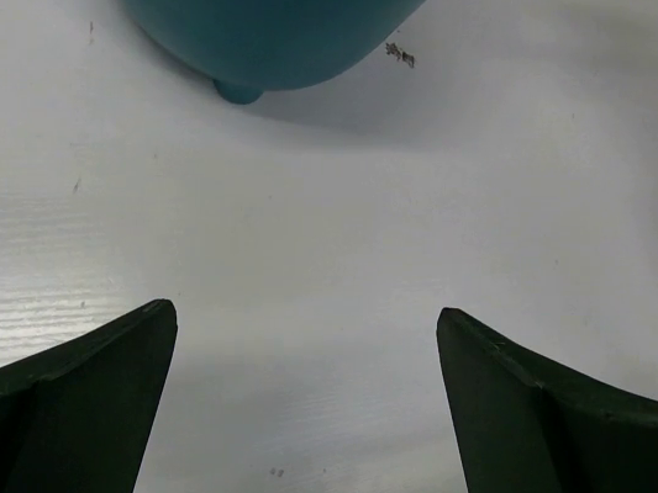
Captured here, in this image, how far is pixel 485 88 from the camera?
0.45m

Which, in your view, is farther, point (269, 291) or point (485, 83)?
point (485, 83)

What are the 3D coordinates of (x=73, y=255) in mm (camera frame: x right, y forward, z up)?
(-145, 272, -5)

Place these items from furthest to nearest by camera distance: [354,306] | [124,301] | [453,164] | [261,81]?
1. [453,164]
2. [354,306]
3. [261,81]
4. [124,301]

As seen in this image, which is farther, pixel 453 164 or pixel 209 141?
pixel 453 164

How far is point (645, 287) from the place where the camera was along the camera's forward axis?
484 millimetres

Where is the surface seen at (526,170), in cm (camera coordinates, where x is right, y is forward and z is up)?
(18.1, 44.6, 6.9)

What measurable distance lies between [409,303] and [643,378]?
27.1 centimetres

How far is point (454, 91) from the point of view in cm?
42.8

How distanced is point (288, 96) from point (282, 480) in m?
0.26

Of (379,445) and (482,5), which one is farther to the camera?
(482,5)

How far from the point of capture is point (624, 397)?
3.17 inches

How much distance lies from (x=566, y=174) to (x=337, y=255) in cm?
26.6

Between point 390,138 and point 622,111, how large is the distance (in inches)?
12.36

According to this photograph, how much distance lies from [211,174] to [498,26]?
12.98 inches

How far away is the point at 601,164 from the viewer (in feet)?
1.63

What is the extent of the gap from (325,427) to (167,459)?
0.327ft

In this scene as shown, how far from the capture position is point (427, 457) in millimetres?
340

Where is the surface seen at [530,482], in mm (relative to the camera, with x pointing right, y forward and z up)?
(35, 82, -41)

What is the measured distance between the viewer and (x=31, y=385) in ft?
0.26

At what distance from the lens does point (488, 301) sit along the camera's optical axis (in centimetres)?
39.4

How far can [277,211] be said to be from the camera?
33.1 cm

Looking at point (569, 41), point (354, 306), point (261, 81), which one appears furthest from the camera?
point (569, 41)
